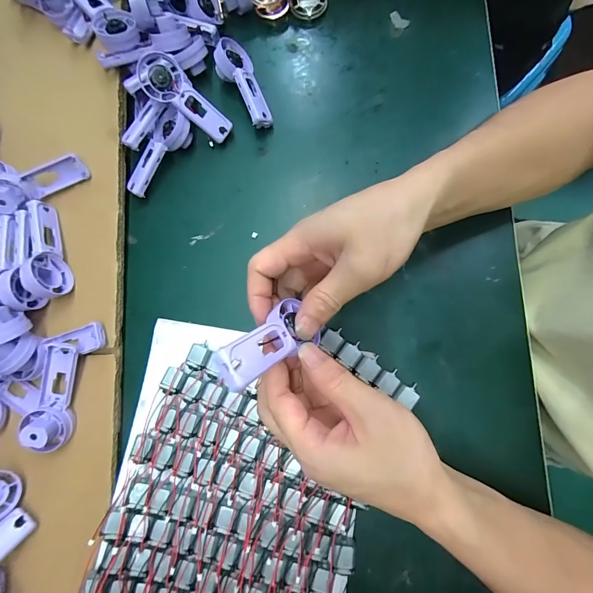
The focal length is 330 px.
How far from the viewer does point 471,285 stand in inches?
12.10

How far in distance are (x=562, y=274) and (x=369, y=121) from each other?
0.24 meters

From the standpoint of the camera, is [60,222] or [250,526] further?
[60,222]

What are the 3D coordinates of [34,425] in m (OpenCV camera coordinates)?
(-0.219, 0.107, 0.277)

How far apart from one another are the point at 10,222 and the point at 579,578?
0.52 m

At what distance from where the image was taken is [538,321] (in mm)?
299

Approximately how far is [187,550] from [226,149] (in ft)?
1.22

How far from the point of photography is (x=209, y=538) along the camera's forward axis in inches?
10.93

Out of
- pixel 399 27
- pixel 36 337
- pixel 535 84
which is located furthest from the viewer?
pixel 535 84

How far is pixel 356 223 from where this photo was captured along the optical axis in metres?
0.21

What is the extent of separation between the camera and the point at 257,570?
268 millimetres

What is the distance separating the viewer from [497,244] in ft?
1.01

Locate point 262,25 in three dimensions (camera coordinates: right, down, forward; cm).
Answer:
(-3.7, -29.4, 36.2)

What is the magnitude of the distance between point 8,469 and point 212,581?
20.6cm

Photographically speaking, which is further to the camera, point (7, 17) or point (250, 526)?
point (7, 17)

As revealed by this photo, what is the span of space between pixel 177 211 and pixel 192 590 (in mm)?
336

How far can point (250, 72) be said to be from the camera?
0.34 m

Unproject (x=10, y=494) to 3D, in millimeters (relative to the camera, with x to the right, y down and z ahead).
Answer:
(-250, 173, 291)

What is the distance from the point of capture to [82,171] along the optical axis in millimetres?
324

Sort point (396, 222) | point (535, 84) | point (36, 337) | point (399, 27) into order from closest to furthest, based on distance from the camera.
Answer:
point (396, 222) → point (36, 337) → point (399, 27) → point (535, 84)

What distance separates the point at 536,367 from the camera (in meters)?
0.30

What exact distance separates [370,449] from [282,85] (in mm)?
358

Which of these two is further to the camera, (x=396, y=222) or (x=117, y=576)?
(x=117, y=576)
